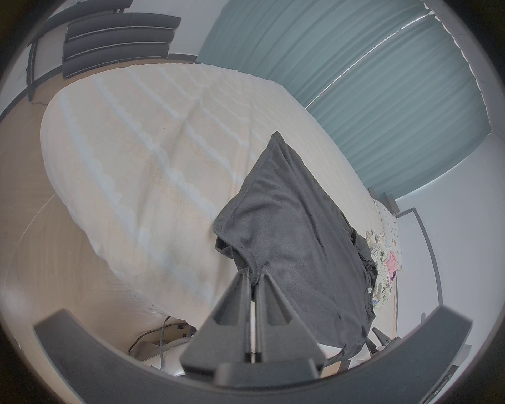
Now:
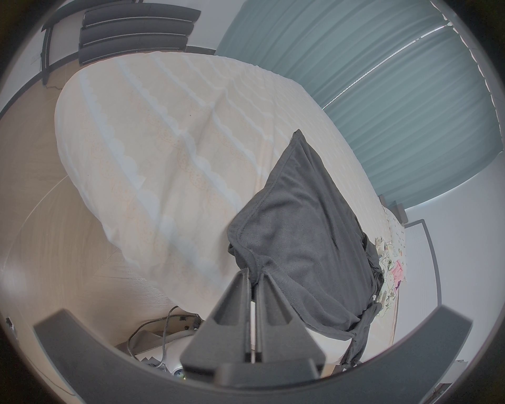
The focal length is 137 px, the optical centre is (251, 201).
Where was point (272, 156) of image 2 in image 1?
[248, 160]
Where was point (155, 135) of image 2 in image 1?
[130, 152]
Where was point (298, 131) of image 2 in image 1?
[276, 133]
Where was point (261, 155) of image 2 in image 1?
[236, 161]
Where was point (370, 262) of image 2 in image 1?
[361, 256]
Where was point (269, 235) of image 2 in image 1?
[246, 239]
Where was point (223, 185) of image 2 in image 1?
[196, 194]
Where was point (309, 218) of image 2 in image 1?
[288, 219]
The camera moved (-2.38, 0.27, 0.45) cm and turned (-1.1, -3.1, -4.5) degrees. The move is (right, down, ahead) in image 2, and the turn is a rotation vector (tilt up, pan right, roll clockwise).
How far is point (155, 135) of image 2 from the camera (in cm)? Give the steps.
Match in image 1: (130, 152)
Lens distortion: too large to triangulate
Depth ≈ 12.8 cm
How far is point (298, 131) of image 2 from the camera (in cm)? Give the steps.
Match in image 1: (276, 133)
Lens distortion: too large to triangulate
Depth ≈ 32.7 cm
